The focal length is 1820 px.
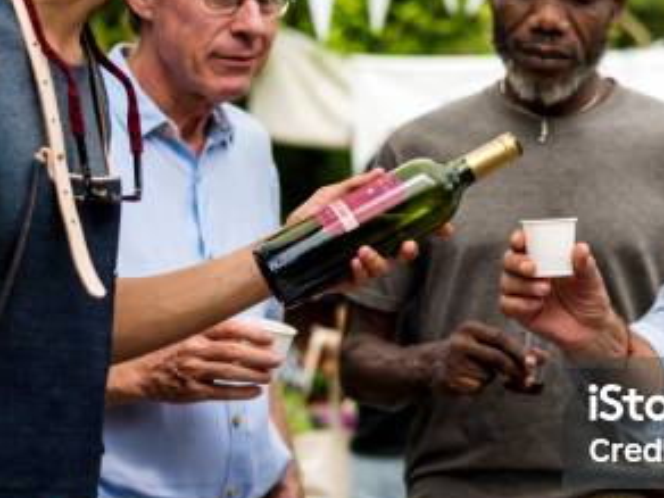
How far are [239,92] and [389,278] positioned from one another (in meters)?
0.65

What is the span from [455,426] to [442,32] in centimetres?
884

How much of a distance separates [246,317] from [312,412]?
25.4 feet

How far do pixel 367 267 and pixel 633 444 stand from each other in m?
1.38

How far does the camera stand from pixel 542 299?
351 cm

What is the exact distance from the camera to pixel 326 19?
10.4m

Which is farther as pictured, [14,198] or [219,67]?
[219,67]

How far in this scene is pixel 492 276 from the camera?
4.09 m

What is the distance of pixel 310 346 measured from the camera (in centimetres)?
857

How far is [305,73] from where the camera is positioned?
11.0 metres

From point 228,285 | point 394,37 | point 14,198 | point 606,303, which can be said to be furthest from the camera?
point 394,37

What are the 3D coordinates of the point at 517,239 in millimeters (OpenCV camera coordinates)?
(352, -17, 3445)

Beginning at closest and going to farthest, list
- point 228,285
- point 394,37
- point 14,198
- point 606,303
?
point 14,198 → point 228,285 → point 606,303 → point 394,37

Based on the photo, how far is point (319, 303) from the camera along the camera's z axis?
6.73 metres

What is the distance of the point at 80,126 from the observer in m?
2.51

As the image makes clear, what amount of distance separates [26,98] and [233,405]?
1.35 m

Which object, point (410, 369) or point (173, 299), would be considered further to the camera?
point (410, 369)

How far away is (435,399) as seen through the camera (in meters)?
4.16

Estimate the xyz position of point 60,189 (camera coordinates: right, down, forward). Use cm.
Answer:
(-36, -8, 241)

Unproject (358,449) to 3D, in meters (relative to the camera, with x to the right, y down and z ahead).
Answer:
(0.09, 0.72, 6.54)

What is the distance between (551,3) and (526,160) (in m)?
0.37

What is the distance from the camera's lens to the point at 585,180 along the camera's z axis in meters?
4.15
